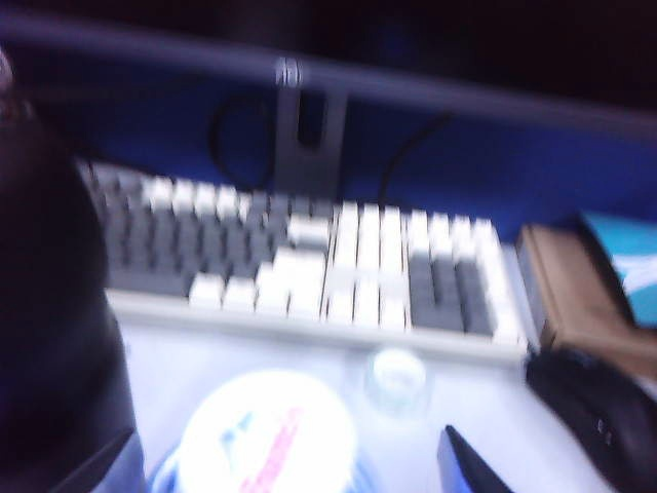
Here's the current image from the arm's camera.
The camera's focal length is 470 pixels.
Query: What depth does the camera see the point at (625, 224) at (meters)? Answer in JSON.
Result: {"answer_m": 0.449}
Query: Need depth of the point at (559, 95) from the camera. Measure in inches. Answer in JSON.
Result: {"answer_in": 12.2}
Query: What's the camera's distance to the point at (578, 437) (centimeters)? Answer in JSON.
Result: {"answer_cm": 30.6}
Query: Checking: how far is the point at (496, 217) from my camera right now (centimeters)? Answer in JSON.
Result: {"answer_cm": 49.9}
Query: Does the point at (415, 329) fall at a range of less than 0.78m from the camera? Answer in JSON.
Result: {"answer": true}
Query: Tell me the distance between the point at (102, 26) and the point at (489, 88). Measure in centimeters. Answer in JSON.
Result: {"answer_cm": 26.8}
